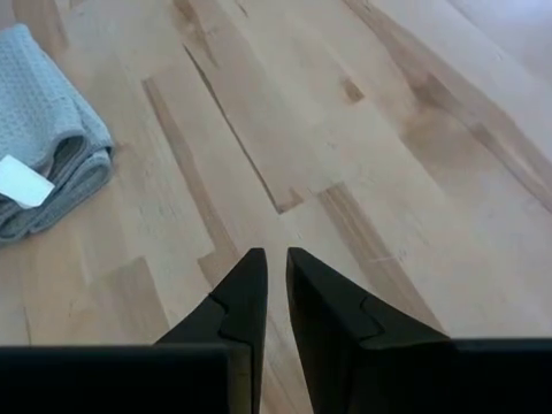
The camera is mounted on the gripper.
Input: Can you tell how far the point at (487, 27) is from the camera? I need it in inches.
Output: 10.1 in.
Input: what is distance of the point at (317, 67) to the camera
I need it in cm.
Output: 26.6 cm.
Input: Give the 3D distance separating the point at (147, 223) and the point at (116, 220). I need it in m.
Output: 0.024 m.
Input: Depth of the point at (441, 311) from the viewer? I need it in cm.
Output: 19.7 cm.
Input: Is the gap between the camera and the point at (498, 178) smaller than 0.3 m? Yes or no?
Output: Yes.
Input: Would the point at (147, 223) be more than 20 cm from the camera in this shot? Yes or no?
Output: Yes.
